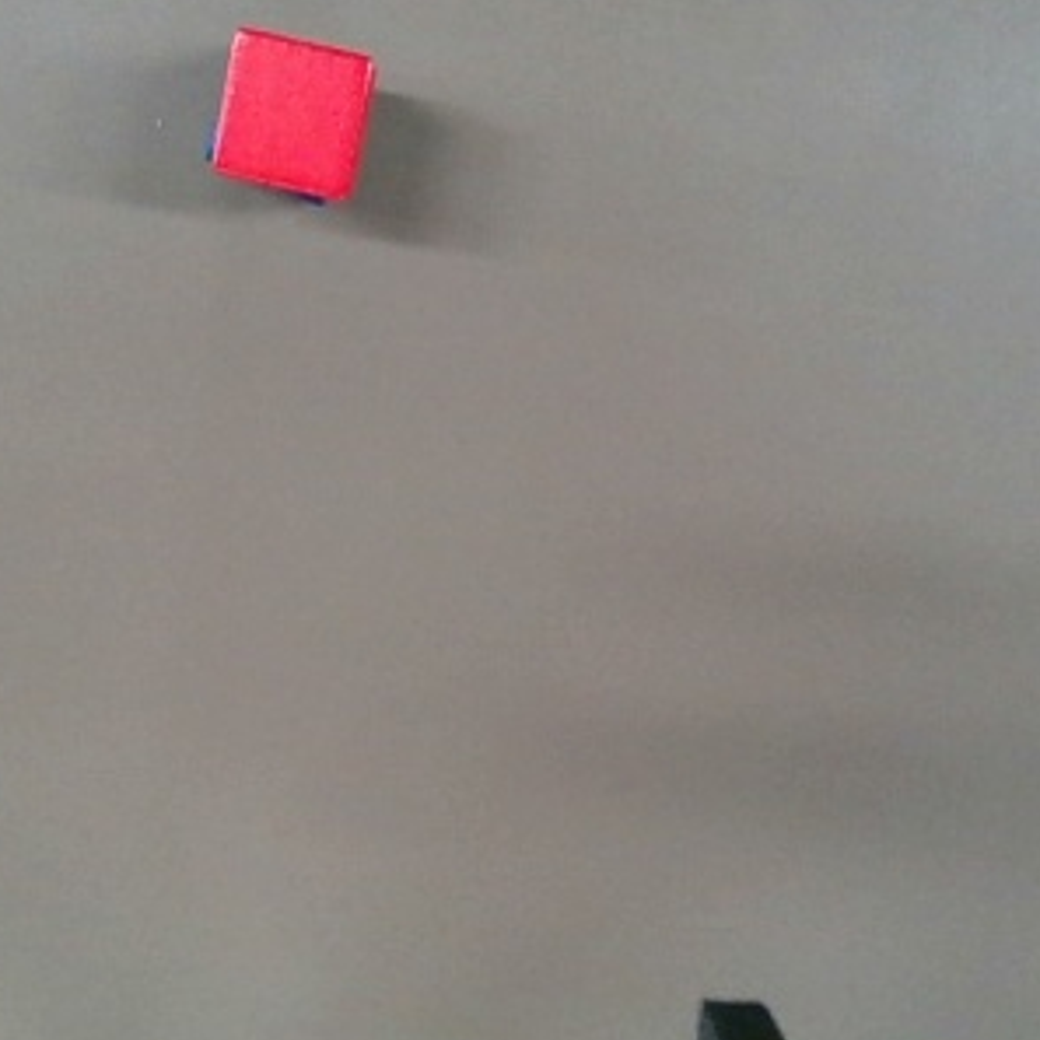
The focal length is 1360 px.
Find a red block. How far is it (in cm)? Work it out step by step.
Position in the image: (295, 113)
Opposite edges: (279, 191), (309, 40)
Apparent span = sqrt((309 - 279)^2 + (191 - 40)^2) = 154 px
Real span ≈ 5.2 cm
Depth = focal length * real span / apparent span = 1360 * 5.2 / 154 = 45.9 cm
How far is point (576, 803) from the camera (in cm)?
64.1
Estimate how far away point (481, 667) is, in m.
0.623
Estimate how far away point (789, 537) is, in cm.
60.5
